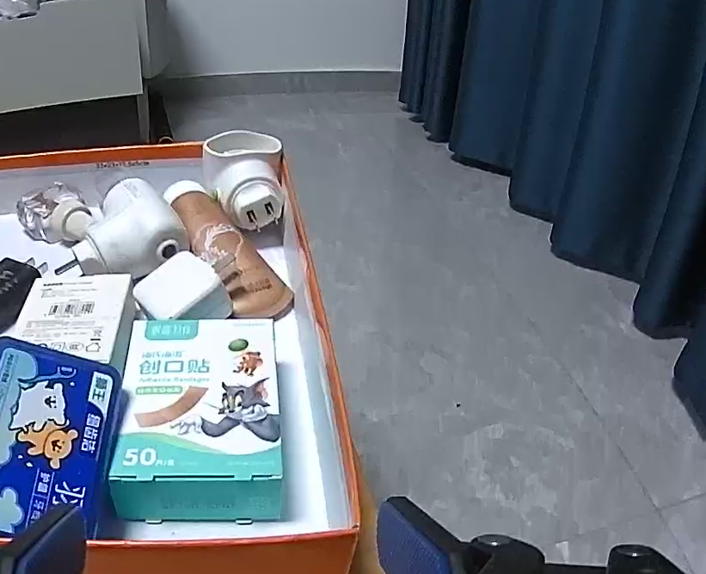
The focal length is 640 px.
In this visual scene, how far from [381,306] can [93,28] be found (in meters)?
0.807

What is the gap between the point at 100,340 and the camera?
29.6 cm

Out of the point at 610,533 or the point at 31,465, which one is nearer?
the point at 31,465

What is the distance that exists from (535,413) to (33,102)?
1146 mm

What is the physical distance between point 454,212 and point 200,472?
117.5 centimetres

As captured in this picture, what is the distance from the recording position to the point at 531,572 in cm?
8.4

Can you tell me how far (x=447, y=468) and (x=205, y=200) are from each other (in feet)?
1.731

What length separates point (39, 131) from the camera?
1.542m

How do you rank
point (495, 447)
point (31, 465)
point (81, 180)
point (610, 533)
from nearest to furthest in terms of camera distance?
point (31, 465) → point (81, 180) → point (610, 533) → point (495, 447)

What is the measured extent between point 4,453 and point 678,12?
1.116 metres

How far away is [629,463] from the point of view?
823mm

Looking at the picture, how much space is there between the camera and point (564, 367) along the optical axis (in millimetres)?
972

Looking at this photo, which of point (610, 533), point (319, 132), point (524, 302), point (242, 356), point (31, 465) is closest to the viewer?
point (31, 465)

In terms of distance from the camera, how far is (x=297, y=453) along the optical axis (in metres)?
0.287

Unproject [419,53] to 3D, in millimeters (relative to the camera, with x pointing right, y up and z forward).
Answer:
(199, 639, 1685)

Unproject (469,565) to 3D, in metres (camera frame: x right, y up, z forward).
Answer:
(0.019, -0.042, 0.092)

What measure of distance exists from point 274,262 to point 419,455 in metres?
0.482

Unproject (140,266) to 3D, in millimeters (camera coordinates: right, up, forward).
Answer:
(-122, 13, 357)

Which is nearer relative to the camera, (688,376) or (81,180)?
(81,180)

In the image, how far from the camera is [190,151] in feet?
1.476

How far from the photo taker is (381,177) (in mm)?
1454

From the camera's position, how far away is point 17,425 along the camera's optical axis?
216 millimetres

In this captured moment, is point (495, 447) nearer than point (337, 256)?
Yes
